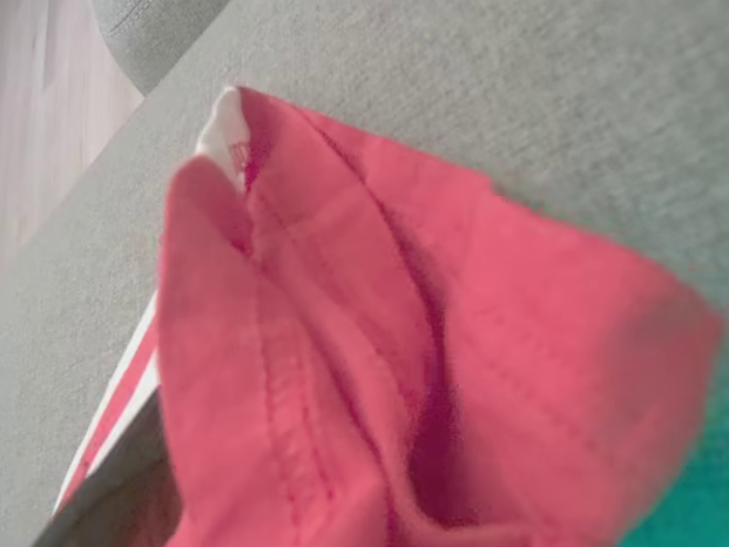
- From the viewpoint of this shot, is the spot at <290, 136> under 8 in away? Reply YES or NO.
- YES
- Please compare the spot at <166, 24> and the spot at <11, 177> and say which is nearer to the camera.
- The spot at <166, 24>
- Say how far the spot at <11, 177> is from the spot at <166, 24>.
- 62.9 in
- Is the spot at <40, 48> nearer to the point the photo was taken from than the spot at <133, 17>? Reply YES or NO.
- NO
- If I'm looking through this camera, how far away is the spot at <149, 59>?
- 15.8 in
